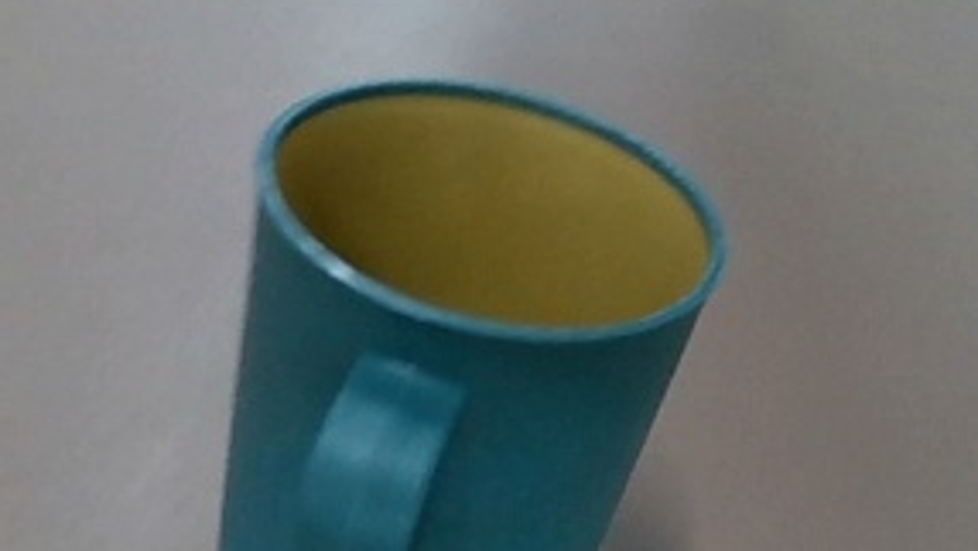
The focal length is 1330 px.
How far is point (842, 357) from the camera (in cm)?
37.3
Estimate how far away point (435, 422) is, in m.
0.195
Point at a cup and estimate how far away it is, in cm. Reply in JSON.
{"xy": [483, 268], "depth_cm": 26.9}
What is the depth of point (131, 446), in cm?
30.0
